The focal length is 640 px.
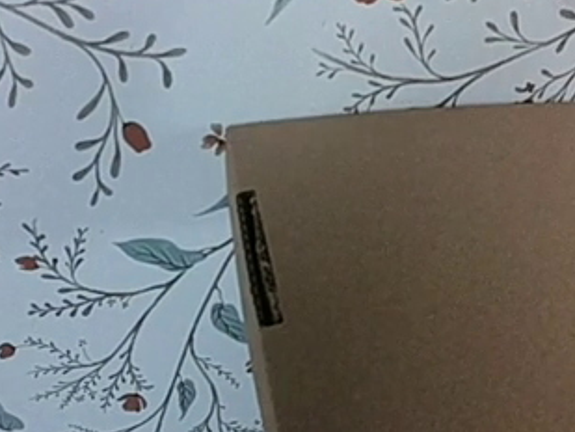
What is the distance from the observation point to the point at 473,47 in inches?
7.53

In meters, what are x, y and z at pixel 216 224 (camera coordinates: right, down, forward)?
(-0.024, 0.003, 0.212)

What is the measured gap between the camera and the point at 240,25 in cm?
17.8

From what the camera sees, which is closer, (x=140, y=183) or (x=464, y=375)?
(x=464, y=375)

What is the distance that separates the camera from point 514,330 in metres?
0.12

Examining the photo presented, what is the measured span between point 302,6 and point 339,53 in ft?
0.06

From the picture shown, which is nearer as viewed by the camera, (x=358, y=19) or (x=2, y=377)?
(x=358, y=19)

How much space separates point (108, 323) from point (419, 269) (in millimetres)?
137

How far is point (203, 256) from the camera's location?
0.715 ft

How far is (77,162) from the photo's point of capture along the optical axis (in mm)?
193

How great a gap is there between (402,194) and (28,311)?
0.14 metres

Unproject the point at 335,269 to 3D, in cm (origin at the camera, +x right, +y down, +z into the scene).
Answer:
(1.0, 1.1, 13.3)

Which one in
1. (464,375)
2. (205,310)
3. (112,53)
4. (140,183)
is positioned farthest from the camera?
(205,310)

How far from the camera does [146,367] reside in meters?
0.24

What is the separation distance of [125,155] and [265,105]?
4.6 centimetres

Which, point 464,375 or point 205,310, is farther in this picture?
point 205,310

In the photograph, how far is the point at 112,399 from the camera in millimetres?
248

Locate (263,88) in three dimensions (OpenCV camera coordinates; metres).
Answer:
(-0.007, -0.038, 0.190)

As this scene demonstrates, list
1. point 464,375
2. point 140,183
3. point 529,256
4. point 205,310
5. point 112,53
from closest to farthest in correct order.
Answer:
point 464,375
point 529,256
point 112,53
point 140,183
point 205,310

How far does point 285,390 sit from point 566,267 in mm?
68

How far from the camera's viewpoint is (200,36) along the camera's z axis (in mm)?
178

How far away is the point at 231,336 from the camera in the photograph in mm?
239

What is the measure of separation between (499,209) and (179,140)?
3.88 inches
